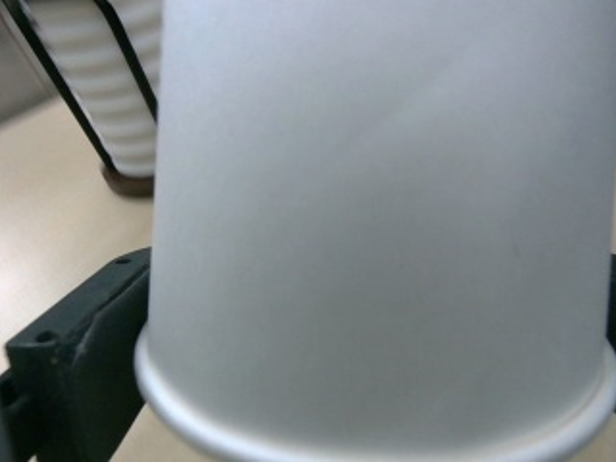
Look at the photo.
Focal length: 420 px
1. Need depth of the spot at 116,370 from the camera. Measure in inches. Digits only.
2.7
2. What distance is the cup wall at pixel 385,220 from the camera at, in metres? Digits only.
0.048
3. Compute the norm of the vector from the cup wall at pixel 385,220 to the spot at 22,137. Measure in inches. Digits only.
19.3
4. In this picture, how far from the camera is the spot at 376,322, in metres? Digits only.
0.051
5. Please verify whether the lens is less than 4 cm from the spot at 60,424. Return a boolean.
False
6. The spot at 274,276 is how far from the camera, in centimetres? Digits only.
5.2
